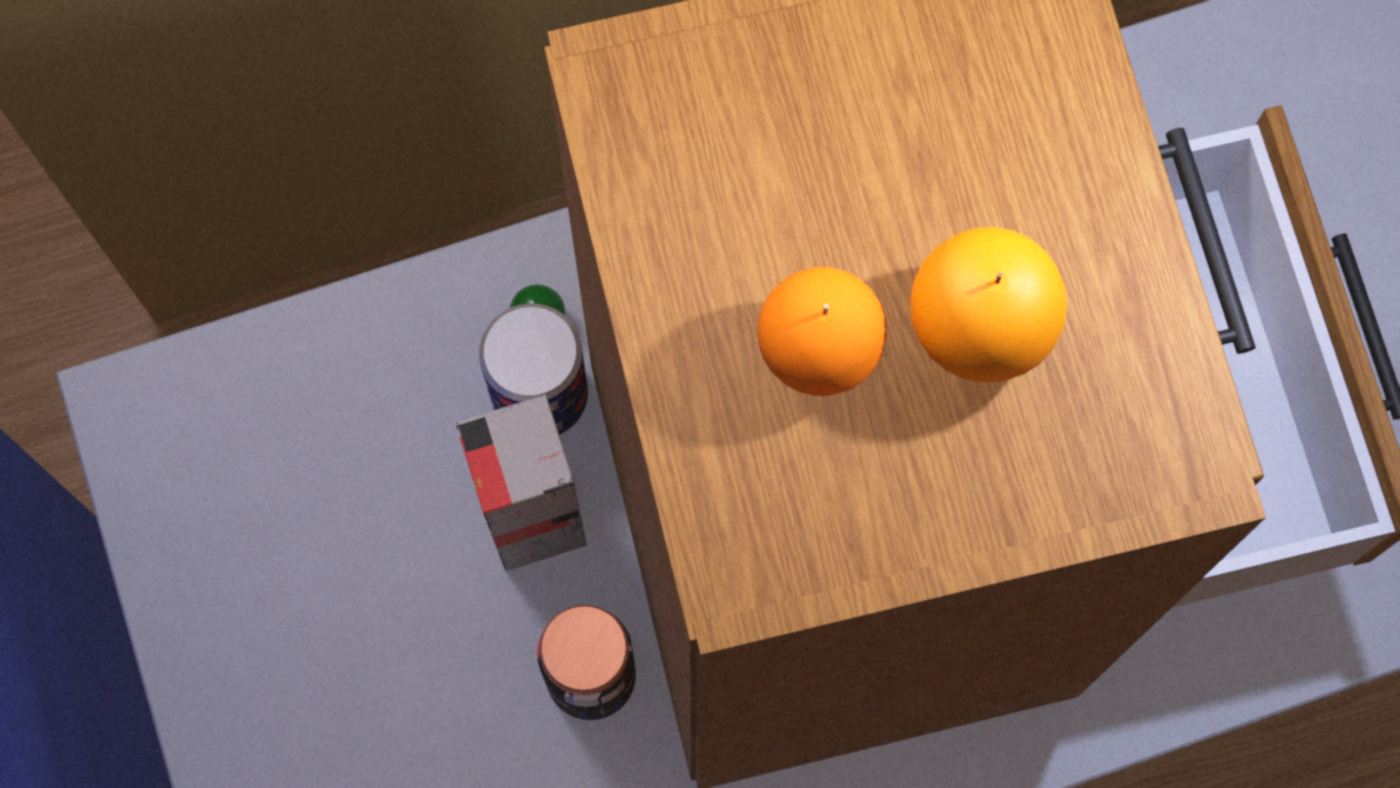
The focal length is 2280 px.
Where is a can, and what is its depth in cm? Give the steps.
Position in the image: (535, 362)
Edge pixels: (484, 378), (583, 362)
Size in the image = √((583 - 484)² + (378 - 362)²) = 100 px
Physical size ≈ 7.1 cm
Depth = focal length × physical size / size in the image = 2280 × 7.1 / 100 = 161.9 cm
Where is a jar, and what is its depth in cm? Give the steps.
Position in the image: (587, 662)
Edge pixels: (543, 677), (632, 647)
Size in the image = √((632 - 543)² + (677 - 647)²) = 94 px
Physical size ≈ 6.4 cm
Depth = focal length × physical size / size in the image = 2280 × 6.4 / 94 = 155.2 cm
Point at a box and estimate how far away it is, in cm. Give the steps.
Position in the image: (523, 482)
Edge pixels: (478, 497), (569, 469)
Size in the image = √((569 - 478)² + (497 - 469)²) = 95 px
Physical size ≈ 6.4 cm
Depth = focal length × physical size / size in the image = 2280 × 6.4 / 95 = 153.6 cm
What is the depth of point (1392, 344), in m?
1.749
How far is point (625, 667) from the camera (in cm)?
157.0
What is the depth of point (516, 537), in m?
1.608
